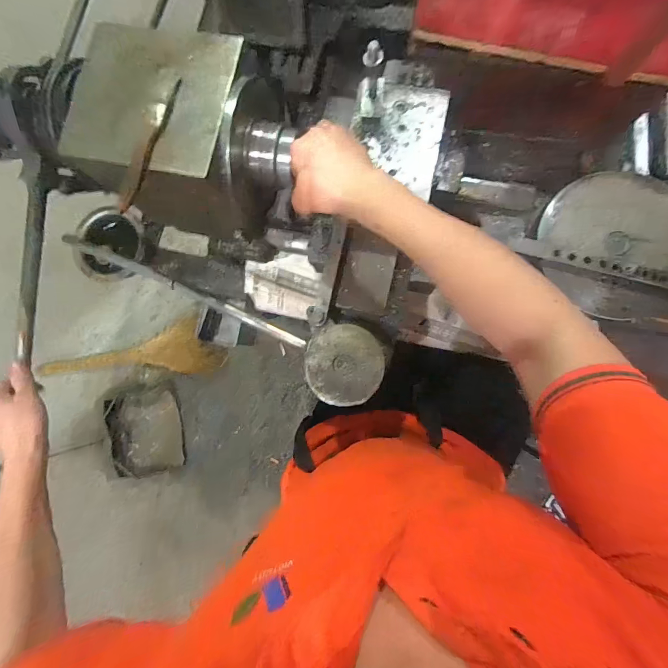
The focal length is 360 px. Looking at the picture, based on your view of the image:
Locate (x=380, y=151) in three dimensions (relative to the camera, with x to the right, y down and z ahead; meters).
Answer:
(0.058, -0.229, 0.453)

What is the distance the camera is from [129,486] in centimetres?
137.0

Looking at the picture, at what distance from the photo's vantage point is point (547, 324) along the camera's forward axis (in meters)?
0.272

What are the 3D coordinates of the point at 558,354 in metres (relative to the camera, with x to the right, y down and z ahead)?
(0.165, 0.015, 0.266)

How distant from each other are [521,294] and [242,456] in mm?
1320

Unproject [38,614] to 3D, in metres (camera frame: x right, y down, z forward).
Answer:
(-0.276, 0.262, 0.337)

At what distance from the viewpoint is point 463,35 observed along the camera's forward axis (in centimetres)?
45.7

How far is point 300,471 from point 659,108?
80.9cm

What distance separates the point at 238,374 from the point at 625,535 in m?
1.337

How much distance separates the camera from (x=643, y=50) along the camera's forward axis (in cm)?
42.1

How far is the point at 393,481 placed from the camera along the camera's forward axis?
1.134 ft

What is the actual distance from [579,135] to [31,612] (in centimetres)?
92.4

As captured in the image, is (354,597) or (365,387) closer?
(354,597)

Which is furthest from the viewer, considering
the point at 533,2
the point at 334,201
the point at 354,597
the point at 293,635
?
the point at 533,2

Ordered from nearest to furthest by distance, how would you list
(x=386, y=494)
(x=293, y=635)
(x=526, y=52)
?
(x=293, y=635)
(x=386, y=494)
(x=526, y=52)

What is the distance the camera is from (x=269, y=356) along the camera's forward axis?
4.559 ft

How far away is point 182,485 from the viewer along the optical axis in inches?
55.10

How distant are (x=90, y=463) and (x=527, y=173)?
1.642 metres

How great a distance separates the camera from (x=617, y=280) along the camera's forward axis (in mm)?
455

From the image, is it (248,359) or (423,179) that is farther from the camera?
(248,359)

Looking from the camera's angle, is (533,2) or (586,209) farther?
(586,209)

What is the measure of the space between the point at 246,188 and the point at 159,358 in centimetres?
122.2

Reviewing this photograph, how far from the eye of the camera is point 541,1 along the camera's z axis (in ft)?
1.326
